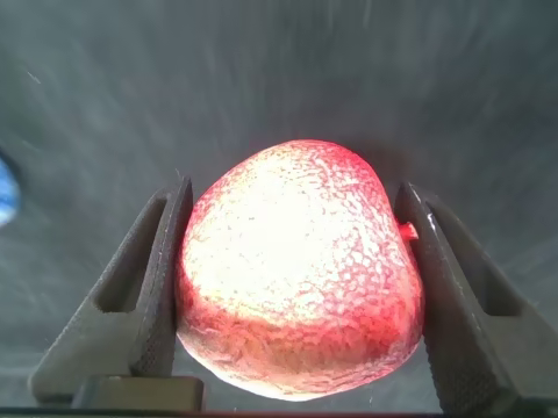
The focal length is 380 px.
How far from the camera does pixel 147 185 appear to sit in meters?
0.170

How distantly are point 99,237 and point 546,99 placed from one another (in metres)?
0.203

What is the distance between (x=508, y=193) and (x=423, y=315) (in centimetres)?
10.3

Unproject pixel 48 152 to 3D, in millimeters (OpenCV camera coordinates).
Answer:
(-102, -25, 162)

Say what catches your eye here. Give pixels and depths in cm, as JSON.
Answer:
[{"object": "red apple", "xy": [295, 267], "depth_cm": 8.1}]

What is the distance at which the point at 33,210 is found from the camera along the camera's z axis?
7.07 inches

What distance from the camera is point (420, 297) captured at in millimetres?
89

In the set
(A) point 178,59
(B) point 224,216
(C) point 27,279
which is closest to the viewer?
(B) point 224,216

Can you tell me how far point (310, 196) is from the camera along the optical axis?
0.091 meters

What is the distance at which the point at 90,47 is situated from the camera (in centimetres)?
13.8

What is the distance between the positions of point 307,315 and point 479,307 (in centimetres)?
3.5

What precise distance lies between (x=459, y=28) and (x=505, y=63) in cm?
2.2

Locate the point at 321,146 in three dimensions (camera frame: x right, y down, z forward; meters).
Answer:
(0.012, -0.017, 0.107)

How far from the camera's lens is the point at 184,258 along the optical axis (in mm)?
91

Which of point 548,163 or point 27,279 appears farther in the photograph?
point 27,279

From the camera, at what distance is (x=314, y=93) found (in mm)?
145

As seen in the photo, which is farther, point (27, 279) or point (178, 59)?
point (27, 279)

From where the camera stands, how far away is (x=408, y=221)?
0.109 metres
